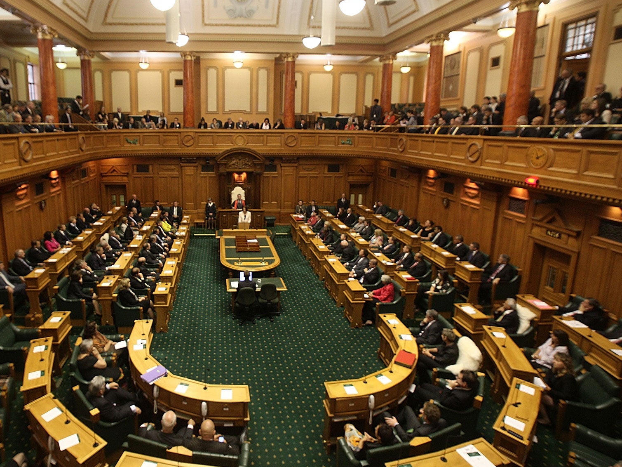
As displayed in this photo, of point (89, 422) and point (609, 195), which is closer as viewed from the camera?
point (89, 422)

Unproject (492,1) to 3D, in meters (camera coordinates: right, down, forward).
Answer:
(5.17, -6.71, 11.44)

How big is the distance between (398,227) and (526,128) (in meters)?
5.81

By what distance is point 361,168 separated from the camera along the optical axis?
62.5 ft

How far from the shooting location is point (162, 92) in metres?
20.1

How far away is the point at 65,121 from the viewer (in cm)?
1495

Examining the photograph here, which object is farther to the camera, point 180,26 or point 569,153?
point 180,26

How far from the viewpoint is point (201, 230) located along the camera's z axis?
55.5 ft

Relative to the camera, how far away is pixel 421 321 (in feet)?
33.4

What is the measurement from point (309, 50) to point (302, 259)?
10324 millimetres

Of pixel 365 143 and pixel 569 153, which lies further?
pixel 365 143

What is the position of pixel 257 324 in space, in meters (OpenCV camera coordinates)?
(-1.33, 2.17, 9.60)

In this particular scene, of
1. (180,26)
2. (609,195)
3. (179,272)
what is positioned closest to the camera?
(609,195)

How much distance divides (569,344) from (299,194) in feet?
42.3

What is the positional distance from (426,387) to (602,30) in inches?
428

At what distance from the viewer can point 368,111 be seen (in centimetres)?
2145

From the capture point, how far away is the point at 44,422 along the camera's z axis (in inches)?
186

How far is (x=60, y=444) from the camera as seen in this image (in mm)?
4434

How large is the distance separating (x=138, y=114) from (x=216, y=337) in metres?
16.0

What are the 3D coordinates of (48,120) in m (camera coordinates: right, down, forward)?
(-9.11, -3.90, 12.43)

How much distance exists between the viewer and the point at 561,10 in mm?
12351

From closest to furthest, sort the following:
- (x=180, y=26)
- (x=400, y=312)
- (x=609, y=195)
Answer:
1. (x=609, y=195)
2. (x=400, y=312)
3. (x=180, y=26)

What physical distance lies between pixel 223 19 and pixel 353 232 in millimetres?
11256
